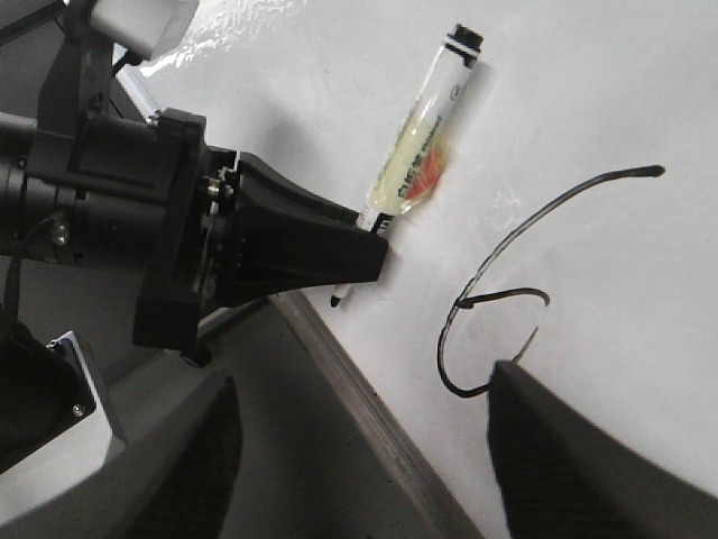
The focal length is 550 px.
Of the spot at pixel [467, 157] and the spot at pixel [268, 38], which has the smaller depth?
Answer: The spot at pixel [467, 157]
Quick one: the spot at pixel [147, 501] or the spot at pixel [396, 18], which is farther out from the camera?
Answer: The spot at pixel [396, 18]
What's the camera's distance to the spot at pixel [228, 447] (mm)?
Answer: Approx. 102 millimeters
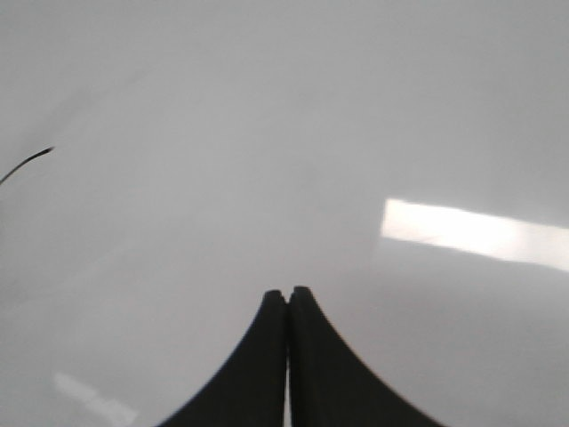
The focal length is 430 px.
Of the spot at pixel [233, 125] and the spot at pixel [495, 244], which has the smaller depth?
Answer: The spot at pixel [495, 244]
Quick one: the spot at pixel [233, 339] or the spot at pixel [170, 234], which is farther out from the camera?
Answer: The spot at pixel [170, 234]
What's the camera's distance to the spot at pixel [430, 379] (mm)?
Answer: Approx. 181 millimeters
